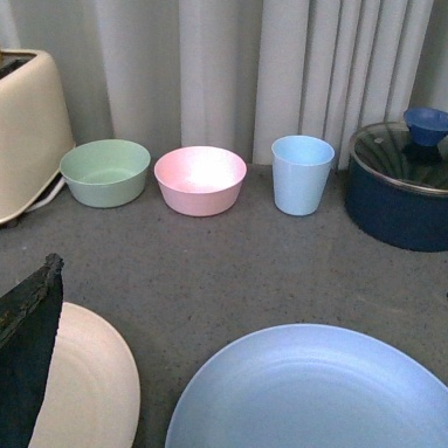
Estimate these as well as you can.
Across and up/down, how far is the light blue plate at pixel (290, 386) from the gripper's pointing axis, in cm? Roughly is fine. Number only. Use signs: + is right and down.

(5, 27)

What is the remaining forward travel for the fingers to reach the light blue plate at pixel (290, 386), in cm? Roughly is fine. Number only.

16

